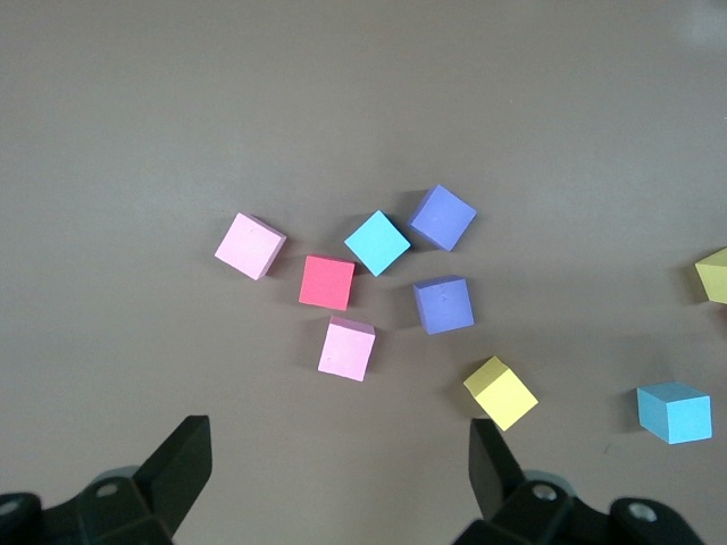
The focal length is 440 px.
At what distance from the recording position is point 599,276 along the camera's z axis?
0.625 meters

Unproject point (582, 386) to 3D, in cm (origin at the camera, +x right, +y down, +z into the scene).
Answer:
(31.5, 16.0, 64.1)

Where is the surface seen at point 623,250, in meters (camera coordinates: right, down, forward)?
(0.364, -0.038, 0.623)

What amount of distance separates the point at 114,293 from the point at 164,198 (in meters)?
0.149

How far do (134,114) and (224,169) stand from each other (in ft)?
0.450

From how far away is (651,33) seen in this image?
1.949 feet

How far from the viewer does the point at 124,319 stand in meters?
0.606

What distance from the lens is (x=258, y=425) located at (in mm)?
628

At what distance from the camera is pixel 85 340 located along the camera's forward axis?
60.7 cm

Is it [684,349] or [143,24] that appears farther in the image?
[684,349]

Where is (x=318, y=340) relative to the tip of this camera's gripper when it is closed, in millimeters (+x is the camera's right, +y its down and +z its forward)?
(-58, 26, 455)

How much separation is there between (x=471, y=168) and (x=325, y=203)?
20.7cm

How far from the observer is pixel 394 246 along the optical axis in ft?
1.807

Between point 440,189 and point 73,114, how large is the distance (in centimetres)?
49.1

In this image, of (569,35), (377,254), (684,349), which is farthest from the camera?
(684,349)

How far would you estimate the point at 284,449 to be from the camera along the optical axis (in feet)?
2.077

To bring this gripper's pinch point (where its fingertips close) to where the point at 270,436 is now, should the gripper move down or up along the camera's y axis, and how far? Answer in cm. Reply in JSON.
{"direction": "down", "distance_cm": 16.7}

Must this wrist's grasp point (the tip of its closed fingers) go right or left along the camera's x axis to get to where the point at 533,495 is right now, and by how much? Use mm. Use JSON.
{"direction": "right", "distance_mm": 50}

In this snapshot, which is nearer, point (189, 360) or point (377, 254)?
point (377, 254)

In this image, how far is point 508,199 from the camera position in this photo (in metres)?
0.610

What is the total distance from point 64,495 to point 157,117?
1.809 feet

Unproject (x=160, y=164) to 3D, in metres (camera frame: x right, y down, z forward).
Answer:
(-0.277, -0.152, 0.587)

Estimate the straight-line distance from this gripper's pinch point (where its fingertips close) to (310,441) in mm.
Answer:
506

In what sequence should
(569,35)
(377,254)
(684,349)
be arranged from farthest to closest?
1. (684,349)
2. (569,35)
3. (377,254)

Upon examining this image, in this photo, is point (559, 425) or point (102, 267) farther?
point (559, 425)

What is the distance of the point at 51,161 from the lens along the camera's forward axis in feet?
1.907

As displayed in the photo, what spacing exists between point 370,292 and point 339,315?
0.179 ft
